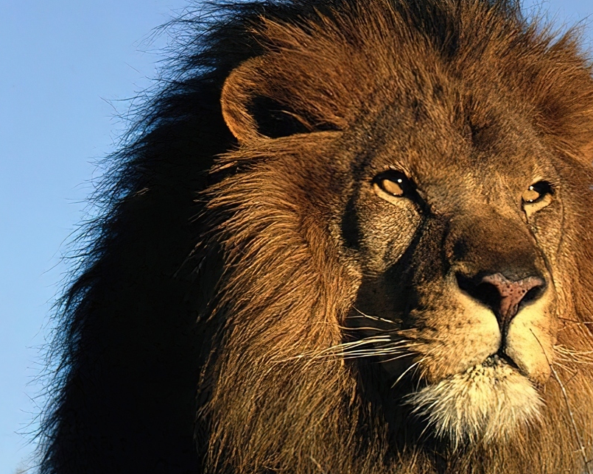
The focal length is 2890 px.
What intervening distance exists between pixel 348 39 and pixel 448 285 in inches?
54.5

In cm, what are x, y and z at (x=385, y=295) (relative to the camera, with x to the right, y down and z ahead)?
(23, 15, 736)

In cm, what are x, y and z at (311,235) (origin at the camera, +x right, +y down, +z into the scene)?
(4, 0, 758)

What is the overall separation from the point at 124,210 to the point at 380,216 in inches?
39.5

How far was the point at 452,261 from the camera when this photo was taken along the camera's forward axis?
6.98 m

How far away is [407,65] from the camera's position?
8.01m

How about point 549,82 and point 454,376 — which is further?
point 549,82

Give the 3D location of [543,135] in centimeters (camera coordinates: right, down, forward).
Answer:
(71, -29, 834)

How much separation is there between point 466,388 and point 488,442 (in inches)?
21.6

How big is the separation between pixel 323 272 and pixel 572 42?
186cm

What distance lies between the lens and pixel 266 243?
24.5 feet

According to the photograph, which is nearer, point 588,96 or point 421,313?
point 421,313

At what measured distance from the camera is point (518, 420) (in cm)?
713

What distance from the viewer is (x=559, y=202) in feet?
26.5

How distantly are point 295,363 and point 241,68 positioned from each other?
0.85 meters

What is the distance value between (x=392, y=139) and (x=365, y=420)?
0.76m

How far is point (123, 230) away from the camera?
8157 mm

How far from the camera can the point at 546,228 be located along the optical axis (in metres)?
7.95

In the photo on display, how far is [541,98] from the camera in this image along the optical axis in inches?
330

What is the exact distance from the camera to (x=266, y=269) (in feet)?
24.5

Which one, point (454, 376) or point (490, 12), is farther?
point (490, 12)
